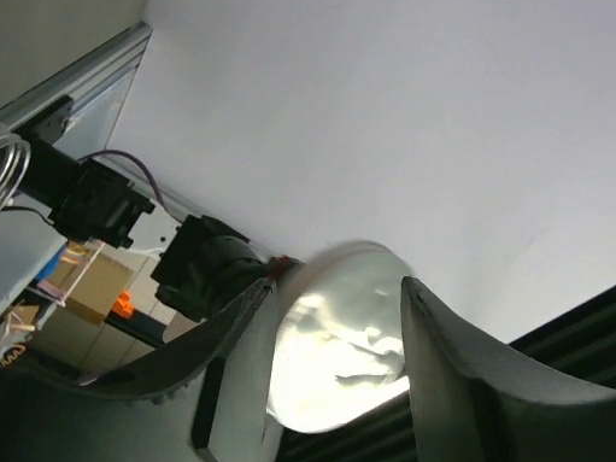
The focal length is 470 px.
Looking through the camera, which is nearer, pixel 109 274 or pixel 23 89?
pixel 23 89

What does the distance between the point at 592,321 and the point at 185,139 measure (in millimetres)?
2263

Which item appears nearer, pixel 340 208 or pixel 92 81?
pixel 92 81

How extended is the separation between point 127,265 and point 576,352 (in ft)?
11.606

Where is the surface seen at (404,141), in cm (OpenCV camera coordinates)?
(15.8, -14.6, 76.3)

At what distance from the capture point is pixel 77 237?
53.7 centimetres

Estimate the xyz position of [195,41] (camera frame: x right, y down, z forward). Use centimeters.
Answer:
(-17.3, -29.3, 73.3)

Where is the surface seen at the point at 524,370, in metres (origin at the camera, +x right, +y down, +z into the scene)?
(0.035, 0.022, 0.073)

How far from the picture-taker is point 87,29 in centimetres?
53.0

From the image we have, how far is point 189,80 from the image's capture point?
781 mm

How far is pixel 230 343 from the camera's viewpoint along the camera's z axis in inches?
3.64

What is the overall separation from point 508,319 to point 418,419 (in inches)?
37.68

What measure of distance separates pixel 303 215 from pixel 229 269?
1.911 feet

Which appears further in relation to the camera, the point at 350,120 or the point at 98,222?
the point at 350,120

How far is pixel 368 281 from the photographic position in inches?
7.17

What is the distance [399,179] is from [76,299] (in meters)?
4.142

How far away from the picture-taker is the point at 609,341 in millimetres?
2116

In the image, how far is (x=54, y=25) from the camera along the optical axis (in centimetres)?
46.0

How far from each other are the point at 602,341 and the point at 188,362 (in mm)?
2558

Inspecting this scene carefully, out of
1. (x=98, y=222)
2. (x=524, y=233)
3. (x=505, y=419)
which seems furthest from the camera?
(x=524, y=233)

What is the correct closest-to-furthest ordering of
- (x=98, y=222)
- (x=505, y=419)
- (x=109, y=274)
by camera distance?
(x=505, y=419) < (x=98, y=222) < (x=109, y=274)

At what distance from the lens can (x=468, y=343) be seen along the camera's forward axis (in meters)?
0.089

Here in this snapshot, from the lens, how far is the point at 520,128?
70.2 centimetres
